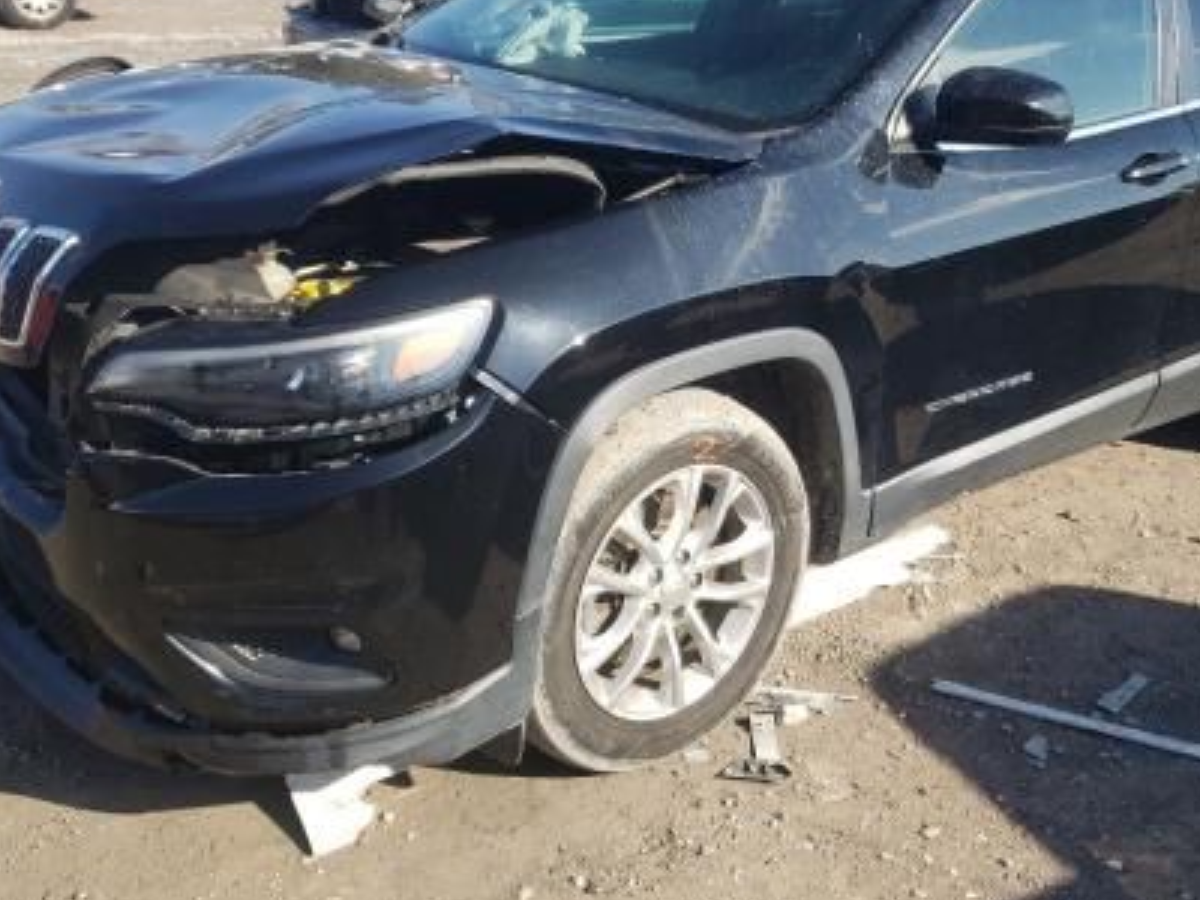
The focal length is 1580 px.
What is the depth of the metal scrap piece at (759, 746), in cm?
350.0
